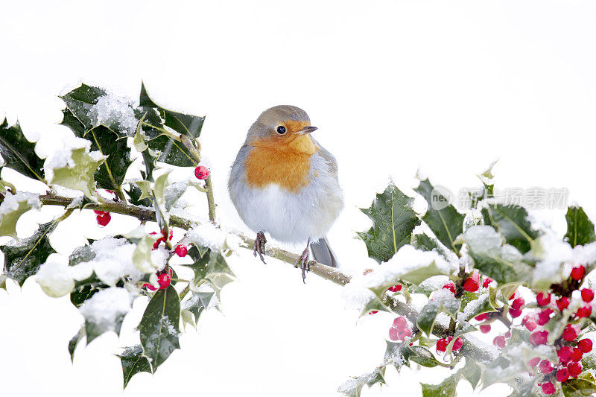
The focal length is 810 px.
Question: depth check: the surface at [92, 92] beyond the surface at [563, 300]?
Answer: Yes.

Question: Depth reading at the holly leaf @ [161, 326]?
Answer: Looks like 0.496 m.

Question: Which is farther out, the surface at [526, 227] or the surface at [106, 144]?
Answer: The surface at [106, 144] is the more distant one.

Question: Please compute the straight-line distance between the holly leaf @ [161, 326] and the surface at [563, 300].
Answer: Roughly 0.238 m in a straight line.

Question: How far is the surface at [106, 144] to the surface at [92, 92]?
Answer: Just about 0.036 m.

